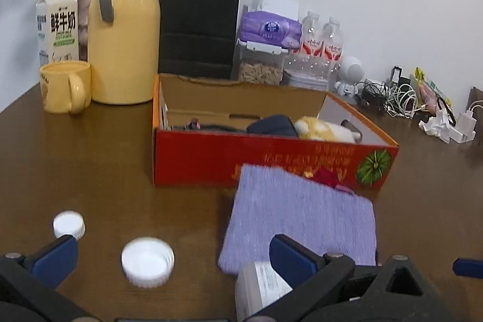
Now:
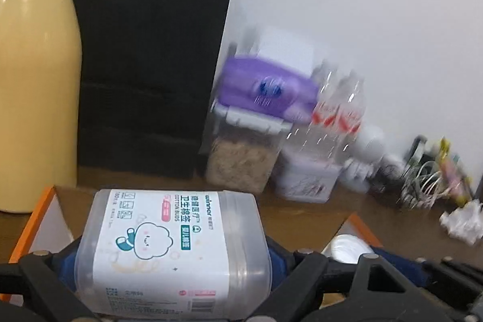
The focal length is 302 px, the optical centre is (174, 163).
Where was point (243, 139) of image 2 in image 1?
[258, 63]
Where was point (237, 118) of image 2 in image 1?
[253, 47]
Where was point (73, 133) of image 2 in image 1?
[156, 58]
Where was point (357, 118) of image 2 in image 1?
[337, 49]
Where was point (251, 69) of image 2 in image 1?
[258, 17]
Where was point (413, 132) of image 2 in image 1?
[390, 66]
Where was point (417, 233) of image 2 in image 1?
[395, 128]
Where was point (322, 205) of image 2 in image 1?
hidden
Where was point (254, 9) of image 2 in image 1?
out of view
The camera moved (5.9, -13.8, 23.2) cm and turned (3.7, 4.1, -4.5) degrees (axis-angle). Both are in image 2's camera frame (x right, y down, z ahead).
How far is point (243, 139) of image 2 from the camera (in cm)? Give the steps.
Same point in image 1: (258, 63)
Lens distortion: too large to triangulate
Estimated depth ≈ 41.7 cm
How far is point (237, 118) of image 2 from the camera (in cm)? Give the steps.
Same point in image 1: (253, 47)
Lens distortion: too large to triangulate
Estimated depth ≈ 39.4 cm
